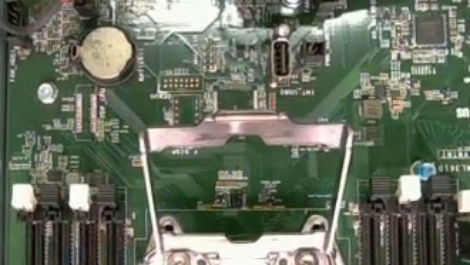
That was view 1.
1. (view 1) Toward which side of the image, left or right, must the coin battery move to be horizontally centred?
Right.
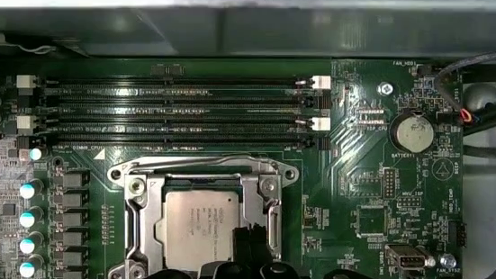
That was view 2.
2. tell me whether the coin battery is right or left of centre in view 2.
Right.
